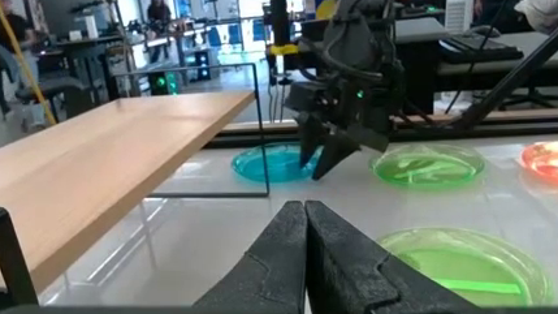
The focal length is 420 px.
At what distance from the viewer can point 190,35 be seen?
13.913ft

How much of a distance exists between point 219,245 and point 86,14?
12.430 ft

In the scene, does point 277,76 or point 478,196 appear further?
point 277,76

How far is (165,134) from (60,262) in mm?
190

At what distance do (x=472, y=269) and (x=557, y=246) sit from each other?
0.092m

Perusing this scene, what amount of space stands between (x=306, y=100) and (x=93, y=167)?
32.9cm

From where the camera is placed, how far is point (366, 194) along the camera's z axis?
0.550 m

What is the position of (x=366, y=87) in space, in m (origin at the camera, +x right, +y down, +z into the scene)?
(0.118, -0.094, 0.575)

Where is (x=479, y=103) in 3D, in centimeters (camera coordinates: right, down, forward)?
(33.3, -8.9, 70.8)

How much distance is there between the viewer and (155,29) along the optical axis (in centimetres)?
417.6

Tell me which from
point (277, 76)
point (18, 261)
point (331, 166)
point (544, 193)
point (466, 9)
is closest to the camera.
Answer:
point (18, 261)

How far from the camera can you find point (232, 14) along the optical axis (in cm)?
429.5

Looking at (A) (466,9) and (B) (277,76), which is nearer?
(B) (277,76)

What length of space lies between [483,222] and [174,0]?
4489mm

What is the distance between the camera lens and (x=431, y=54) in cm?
98.4

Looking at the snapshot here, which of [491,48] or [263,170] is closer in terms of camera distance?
[263,170]

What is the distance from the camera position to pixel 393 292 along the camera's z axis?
0.062 m

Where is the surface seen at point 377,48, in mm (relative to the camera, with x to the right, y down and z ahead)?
(128, -141, 550)

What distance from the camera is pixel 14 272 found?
0.172m

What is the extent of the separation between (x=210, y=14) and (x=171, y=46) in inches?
20.26

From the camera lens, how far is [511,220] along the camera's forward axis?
0.457 metres

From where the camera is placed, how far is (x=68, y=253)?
0.204 m

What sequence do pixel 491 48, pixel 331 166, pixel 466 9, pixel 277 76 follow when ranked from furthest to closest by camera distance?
pixel 466 9
pixel 277 76
pixel 491 48
pixel 331 166
